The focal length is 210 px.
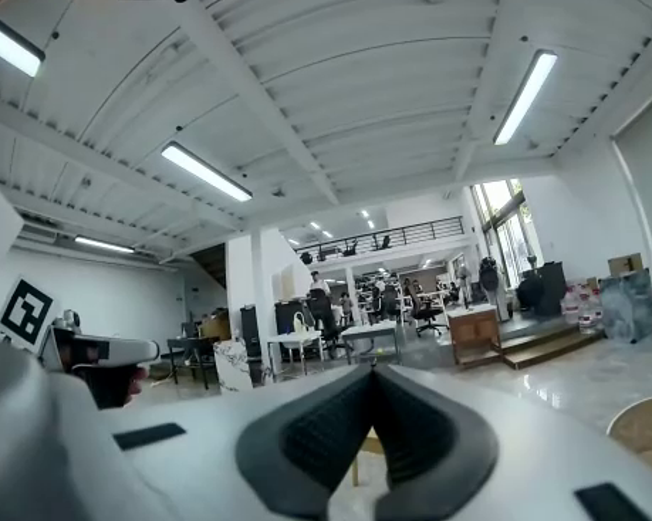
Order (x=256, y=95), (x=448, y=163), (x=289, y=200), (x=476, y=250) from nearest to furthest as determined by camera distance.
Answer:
(x=256, y=95) < (x=448, y=163) < (x=289, y=200) < (x=476, y=250)

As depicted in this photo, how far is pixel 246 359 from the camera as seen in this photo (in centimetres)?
309.3

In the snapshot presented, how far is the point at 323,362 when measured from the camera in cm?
321.9

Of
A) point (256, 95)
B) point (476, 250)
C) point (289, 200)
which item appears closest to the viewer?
point (256, 95)

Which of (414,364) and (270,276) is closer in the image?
(414,364)

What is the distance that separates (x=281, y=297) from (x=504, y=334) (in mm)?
4639

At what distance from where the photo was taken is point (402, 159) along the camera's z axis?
2.63 meters

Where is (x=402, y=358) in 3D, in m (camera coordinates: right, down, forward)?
(1.083, 1.465, 2.867)

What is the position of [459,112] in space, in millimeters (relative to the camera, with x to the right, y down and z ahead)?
(1371, -1624, 1734)

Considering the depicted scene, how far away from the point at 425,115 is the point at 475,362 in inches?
122.05

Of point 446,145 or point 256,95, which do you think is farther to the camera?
point 446,145

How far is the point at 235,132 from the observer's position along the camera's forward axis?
196.9 centimetres

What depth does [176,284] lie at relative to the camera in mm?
5455

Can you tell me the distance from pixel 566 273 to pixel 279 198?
5.38 meters

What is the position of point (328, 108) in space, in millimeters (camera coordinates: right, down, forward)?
(-26, -1438, 1796)

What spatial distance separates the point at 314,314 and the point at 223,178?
2.42 meters

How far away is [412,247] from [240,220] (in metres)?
4.33

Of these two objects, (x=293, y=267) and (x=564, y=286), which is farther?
(x=293, y=267)

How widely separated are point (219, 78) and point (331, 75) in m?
0.90

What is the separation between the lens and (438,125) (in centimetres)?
196.8

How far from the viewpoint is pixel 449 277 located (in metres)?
5.48

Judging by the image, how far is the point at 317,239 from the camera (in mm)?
6625

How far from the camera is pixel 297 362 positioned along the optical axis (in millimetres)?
3564
